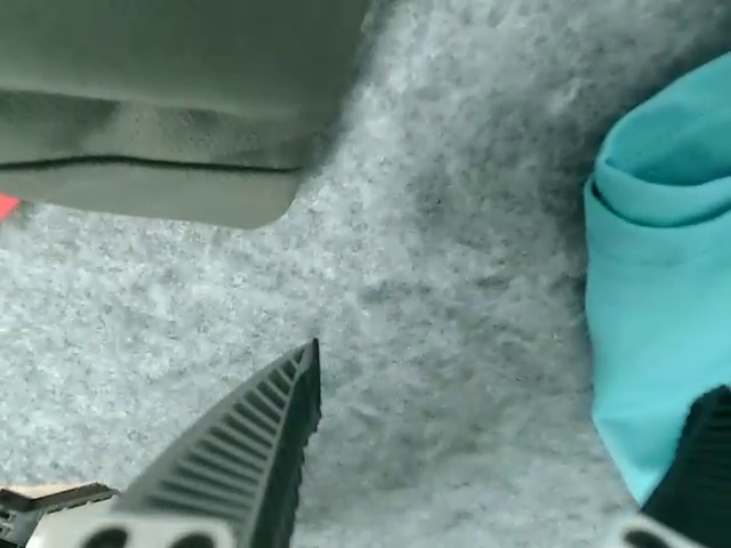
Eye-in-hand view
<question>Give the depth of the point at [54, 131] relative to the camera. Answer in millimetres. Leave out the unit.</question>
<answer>97</answer>
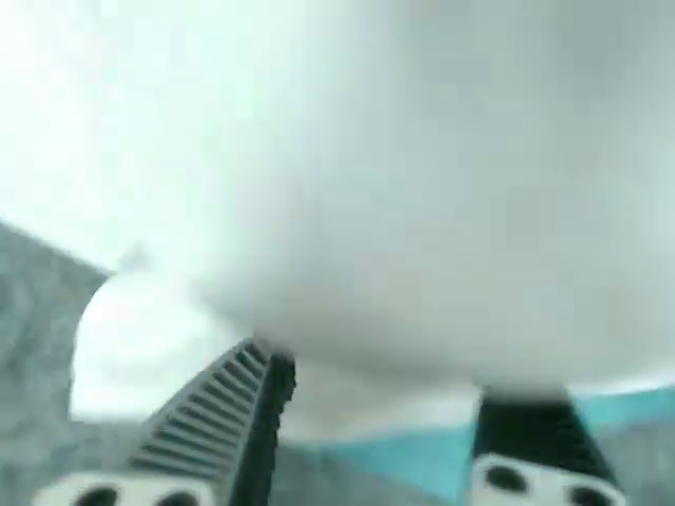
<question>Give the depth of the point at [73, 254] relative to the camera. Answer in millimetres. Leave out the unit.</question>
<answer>153</answer>
